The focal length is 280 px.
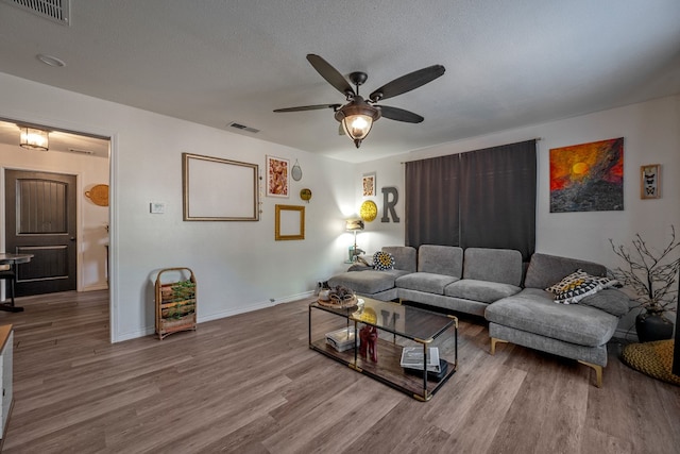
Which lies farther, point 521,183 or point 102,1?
point 521,183

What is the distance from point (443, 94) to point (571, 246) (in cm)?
235

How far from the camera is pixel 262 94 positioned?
8.60 feet

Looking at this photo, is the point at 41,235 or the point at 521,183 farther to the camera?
the point at 41,235

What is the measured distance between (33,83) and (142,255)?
5.75 feet

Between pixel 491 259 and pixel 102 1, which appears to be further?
pixel 491 259

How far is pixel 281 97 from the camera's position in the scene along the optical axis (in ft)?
8.77

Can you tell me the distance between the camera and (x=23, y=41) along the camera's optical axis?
6.14 feet

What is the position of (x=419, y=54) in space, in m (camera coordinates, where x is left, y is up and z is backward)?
(-0.57, 1.24, -2.01)

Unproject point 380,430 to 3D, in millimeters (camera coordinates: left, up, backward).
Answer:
(-241, -1198, -1646)

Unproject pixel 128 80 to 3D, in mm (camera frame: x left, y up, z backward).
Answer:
(1801, 1245, -2369)

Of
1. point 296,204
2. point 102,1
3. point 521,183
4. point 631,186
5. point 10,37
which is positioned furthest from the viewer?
point 296,204

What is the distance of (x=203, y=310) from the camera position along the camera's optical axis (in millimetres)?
3467

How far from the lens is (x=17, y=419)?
1.72m

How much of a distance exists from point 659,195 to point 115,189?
5.46 metres

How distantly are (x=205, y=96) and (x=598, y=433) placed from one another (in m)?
3.85

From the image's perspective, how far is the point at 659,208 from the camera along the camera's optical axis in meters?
2.77

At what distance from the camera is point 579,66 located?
2174 millimetres

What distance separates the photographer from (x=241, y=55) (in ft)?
6.67

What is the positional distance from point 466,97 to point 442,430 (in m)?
2.73

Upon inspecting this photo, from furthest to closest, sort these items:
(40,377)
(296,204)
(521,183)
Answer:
(296,204) → (521,183) → (40,377)

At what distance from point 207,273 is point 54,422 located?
6.27 ft

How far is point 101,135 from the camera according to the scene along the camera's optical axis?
9.20ft
